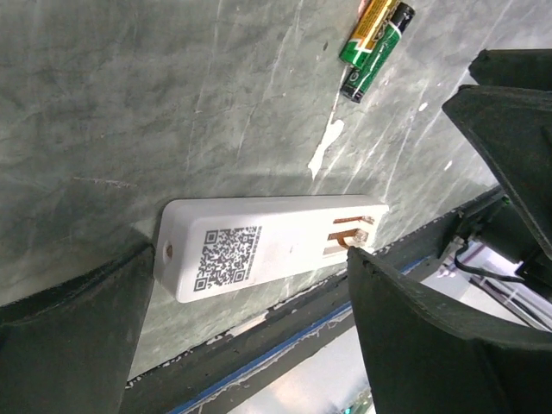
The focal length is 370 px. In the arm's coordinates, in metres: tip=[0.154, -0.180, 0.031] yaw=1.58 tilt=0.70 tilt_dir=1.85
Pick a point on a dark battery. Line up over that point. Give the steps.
Dark battery: at (360, 78)
Where the gripper would land: (242, 246)
Error right in the image ≈ 0.073 m
Error up in the image ≈ 0.048 m
Image right, in the arm's axes = (cos(yaw), sin(yaw)) = (cos(1.58), sin(1.58)) = (-0.009, 1.000)
Image up, in the arm's axes = (-sin(yaw), cos(yaw)) = (-1.000, -0.009)
Move = error right · image right + error up · image up = 0.073 · (-0.009, 1.000) + 0.048 · (-1.000, -0.009) = (-0.049, 0.073) m
New position = tip + move = (0.154, -0.180) + (-0.049, 0.073) = (0.105, -0.107) m
Length of the move = √((-0.049)² + 0.073²) = 0.088 m
Lined up before the move (within 0.02 m)? 0.088 ≥ 0.02, so no
